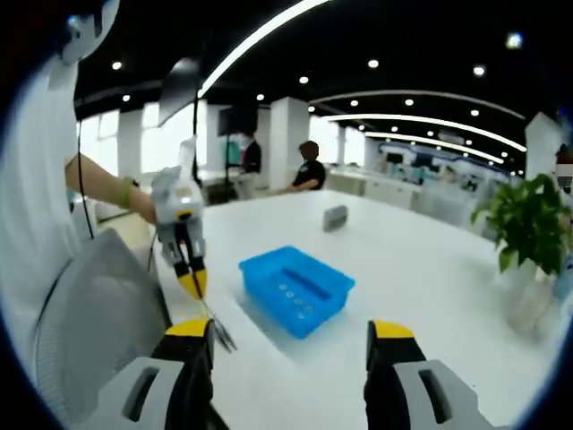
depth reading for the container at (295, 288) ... 0.34 m
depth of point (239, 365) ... 0.19 m
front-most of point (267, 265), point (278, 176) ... point (267, 265)
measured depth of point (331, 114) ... 4.80 m
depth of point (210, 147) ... 3.89 m
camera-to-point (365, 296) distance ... 0.32 m
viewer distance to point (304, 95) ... 3.67 m
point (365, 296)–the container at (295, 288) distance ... 0.13 m
